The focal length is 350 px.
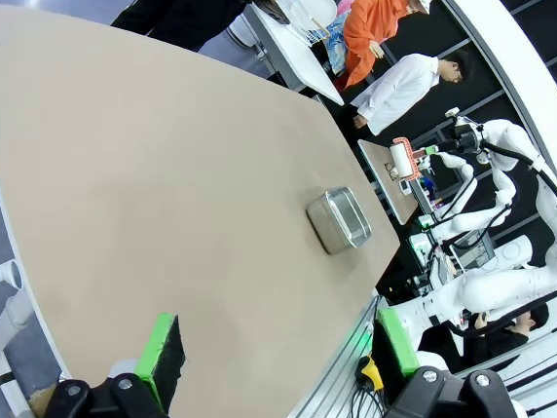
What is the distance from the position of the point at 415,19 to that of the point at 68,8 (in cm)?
422.6

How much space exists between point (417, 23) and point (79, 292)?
16.694 ft

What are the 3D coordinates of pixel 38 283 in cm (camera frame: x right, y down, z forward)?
(-18.6, 5.6, 22.5)

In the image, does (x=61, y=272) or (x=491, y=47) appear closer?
(x=61, y=272)

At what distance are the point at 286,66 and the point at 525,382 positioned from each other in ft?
10.062

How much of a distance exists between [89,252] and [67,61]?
24.5 centimetres

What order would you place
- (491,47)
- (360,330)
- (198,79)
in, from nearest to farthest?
(198,79) → (360,330) → (491,47)

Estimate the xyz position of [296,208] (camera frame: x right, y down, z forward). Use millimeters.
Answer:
(33, -2, 656)

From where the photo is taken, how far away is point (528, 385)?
223.2 cm

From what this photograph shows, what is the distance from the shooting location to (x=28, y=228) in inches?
9.33

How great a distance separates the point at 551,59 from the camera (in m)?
3.149

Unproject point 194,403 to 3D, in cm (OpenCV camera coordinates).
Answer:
(-7.7, 17.8, 28.4)

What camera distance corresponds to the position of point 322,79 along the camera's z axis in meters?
1.656

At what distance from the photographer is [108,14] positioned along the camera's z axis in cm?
186.2

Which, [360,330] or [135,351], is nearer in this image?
[135,351]

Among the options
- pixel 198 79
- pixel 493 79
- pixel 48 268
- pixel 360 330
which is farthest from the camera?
pixel 493 79

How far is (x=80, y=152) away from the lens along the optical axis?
31.6 cm

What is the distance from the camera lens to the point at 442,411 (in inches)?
3.68

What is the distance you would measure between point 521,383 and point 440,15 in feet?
14.440

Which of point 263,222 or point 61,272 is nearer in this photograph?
point 61,272

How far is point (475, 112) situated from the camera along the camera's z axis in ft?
13.525

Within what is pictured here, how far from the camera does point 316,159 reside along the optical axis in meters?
0.892

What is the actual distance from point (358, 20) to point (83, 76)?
1.735m
